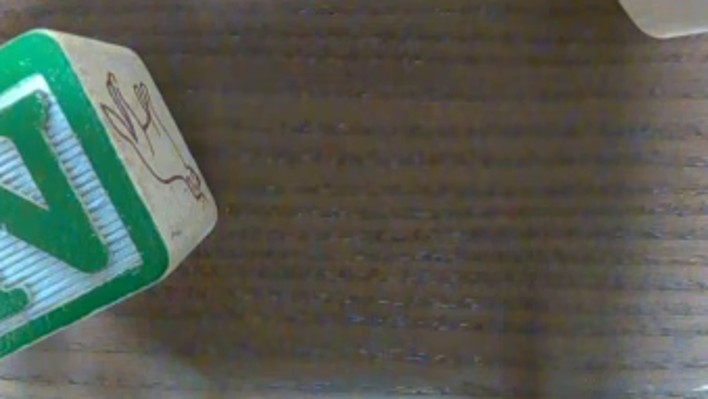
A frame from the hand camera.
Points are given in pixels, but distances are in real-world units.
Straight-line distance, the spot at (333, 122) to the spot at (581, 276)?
It's about 43 mm.

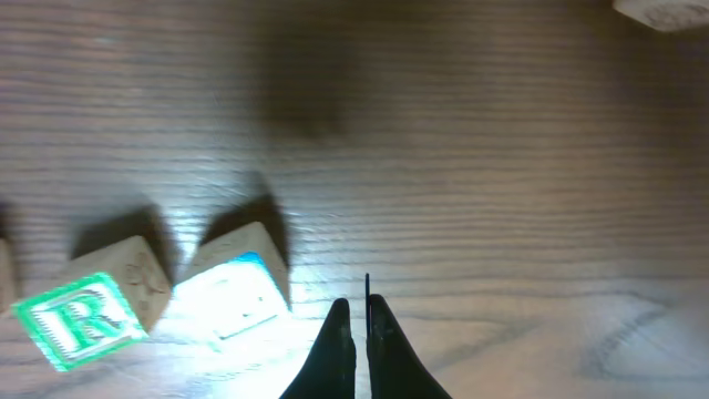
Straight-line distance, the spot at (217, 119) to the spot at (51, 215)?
It's about 71 mm.

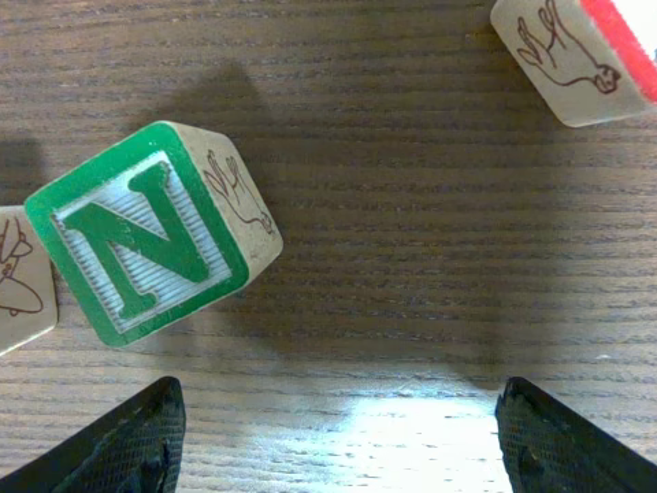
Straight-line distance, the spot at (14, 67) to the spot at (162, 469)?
It's about 93 mm.

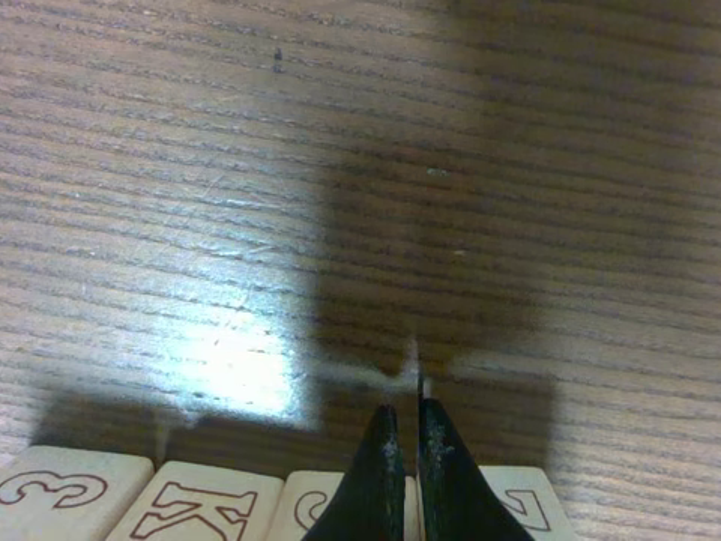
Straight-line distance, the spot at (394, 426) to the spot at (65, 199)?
It's about 82 mm.

